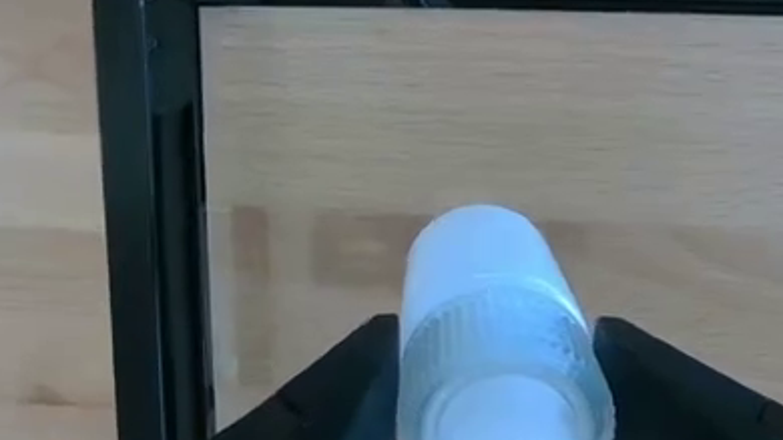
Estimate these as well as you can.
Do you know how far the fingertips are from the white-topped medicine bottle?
0.6 inches
